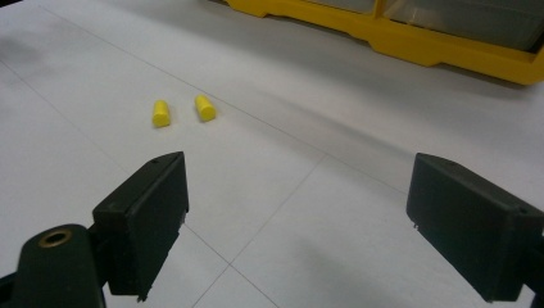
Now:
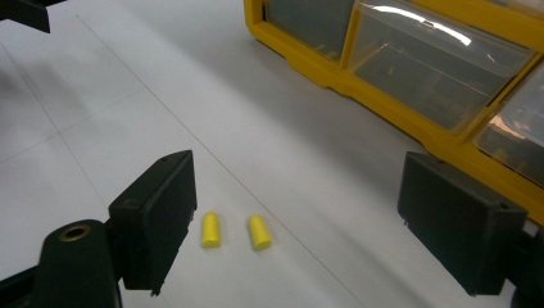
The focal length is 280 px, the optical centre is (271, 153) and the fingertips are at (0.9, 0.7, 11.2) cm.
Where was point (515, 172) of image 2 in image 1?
[426, 29]
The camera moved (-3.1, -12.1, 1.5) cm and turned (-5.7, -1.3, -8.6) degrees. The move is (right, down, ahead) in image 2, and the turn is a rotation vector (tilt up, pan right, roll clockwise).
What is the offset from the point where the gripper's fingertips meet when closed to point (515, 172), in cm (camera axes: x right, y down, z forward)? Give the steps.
Match in image 1: (426, 29)
Lens distortion: small
Without the rotation = (426, 29) rotated by (5.7, 1.3, 8.6) degrees = (462, 19)
Parallax in y = 19 - 172 = -153 px
Pixels from centre = 19 - 153 = -134 px
Depth = (focal length × move down - pixels from centre × move ahead) / parallax = (280 × (-12.1) - (-134) × 1.5) / (-153) = (-3388 - (-201)) / (-153) = -3187 / (-153) = 20.8 cm
Right of the camera ≈ 18.3 cm
Down from the camera ≈ 1.4 cm
Offset = (right, down, depth) - fingertips = (18.3, 1.4, 20.8) - (0.9, 0.7, 11.2) = (17.4, 0.7, 9.6) cm
Between the fingers? no
